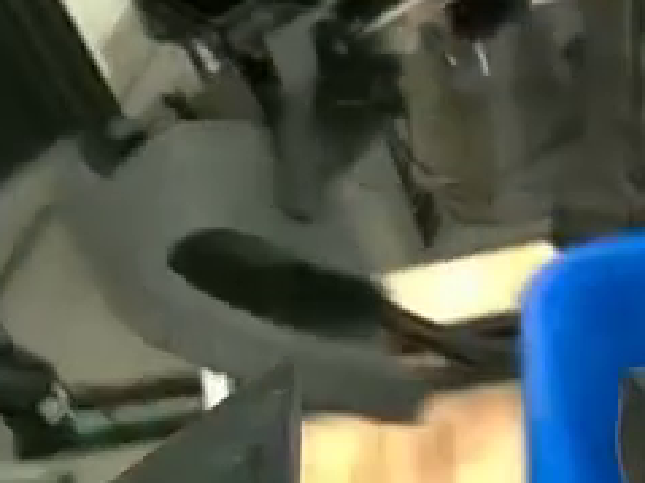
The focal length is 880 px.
Input: Is the distance from the camera to the surface at 66,443 smaller than the distance from the camera to the surface at 441,12?
A) Yes B) No
Output: B
Input: Distance from the surface at 543,303 to the surface at 441,12?
A) 9.7 inches B) 20.9 inches C) 4.5 inches
Output: A
Input: Looking at this photo, what's the depth of the surface at 230,44?
A) 6.9 inches B) 3.4 inches C) 13.8 inches
Output: C
